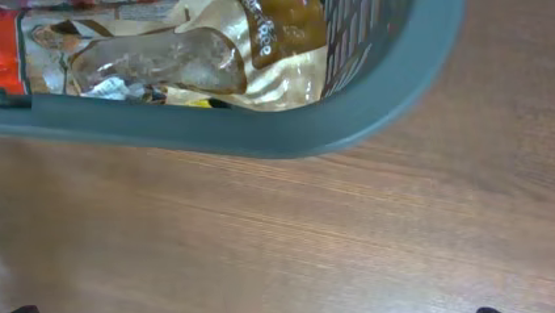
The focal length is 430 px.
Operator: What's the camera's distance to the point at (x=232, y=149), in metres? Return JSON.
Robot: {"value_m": 0.155}
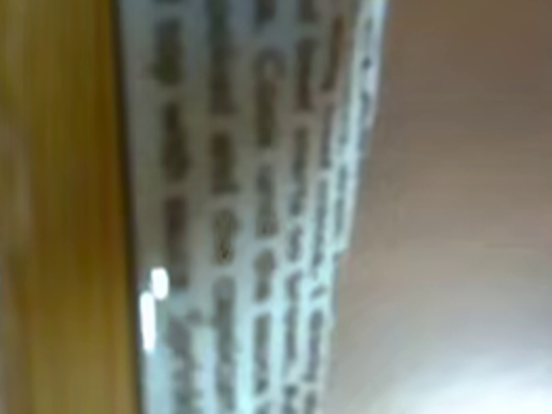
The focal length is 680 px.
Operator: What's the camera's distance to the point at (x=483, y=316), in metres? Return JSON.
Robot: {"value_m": 0.209}
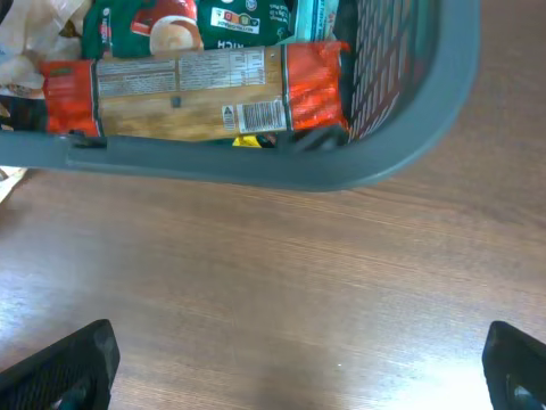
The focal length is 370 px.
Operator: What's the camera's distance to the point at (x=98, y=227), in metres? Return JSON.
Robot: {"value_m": 0.464}
